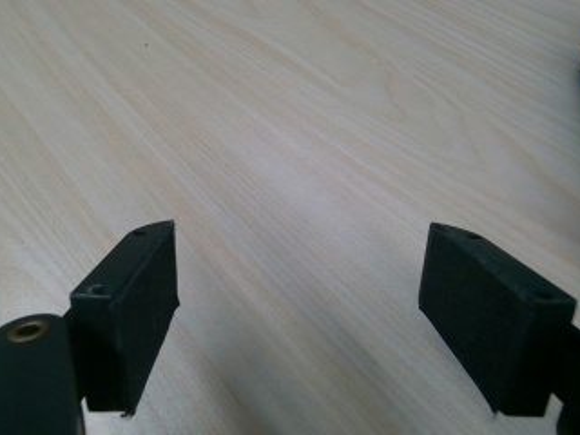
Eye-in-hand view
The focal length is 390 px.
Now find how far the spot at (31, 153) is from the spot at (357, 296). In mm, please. 147 millimeters
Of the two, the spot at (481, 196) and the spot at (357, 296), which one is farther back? the spot at (481, 196)
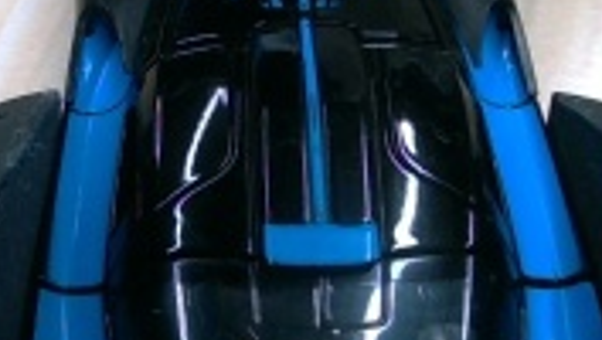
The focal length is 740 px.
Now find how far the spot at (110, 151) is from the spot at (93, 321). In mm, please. 19 millimeters
